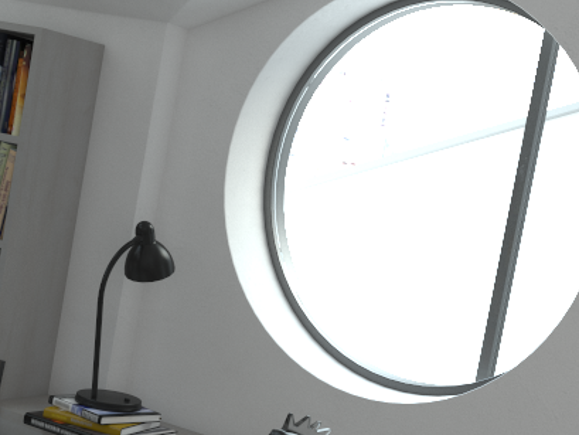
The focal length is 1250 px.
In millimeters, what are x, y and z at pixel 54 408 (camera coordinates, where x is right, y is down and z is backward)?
(-810, 663, -4389)

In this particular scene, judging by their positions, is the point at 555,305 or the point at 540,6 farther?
the point at 555,305

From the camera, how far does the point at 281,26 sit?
4625 mm

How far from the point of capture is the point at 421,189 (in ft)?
81.1

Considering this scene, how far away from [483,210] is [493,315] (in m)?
3.29

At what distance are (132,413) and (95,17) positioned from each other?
5.04 ft

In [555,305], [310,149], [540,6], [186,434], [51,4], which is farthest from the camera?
[555,305]

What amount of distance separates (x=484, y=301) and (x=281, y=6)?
20143 mm

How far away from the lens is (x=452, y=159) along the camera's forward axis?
2461cm

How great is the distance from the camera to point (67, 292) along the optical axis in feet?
16.1

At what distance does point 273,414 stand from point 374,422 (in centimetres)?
42

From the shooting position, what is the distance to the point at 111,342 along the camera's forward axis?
15.7ft

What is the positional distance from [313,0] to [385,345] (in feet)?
66.9

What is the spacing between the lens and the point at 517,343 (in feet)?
133

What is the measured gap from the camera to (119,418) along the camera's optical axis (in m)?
4.32

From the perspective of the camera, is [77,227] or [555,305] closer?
[77,227]

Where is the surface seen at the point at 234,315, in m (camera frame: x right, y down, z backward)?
(-0.20, 0.36, -4.66)

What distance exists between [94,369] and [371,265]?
20.6 meters

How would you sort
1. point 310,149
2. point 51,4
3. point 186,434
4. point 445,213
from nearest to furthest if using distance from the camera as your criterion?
1. point 186,434
2. point 51,4
3. point 445,213
4. point 310,149

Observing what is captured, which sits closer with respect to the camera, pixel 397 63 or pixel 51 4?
pixel 51 4

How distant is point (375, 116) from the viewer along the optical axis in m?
35.9

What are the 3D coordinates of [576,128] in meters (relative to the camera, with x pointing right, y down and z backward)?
(9.39, -2.92, -40.67)

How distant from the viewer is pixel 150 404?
484cm
